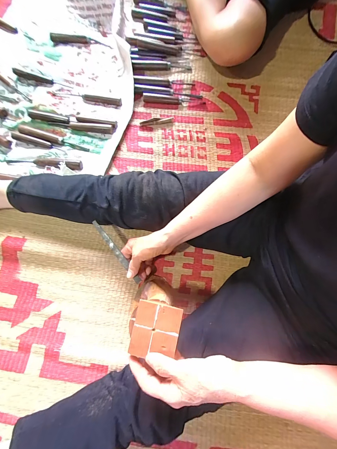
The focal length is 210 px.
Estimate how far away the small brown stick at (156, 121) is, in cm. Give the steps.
Opposite edges: (139, 123), (173, 119)
Actual size ≈ 9.2 cm
Size in pixels = √((173 - 139)² + (123 - 119)²) = 34 px
Depth = focal length · actual size / size in pixels = 210 · 9.2 / 34 = 56.8 cm
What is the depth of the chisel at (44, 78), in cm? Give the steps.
Opposite edges: (12, 71), (72, 88)
Actual size ≈ 16.9 cm
Size in pixels = √((72 - 12)² + (88 - 71)²) = 62 px
Depth = focal length · actual size / size in pixels = 210 · 16.9 / 62 = 57.2 cm
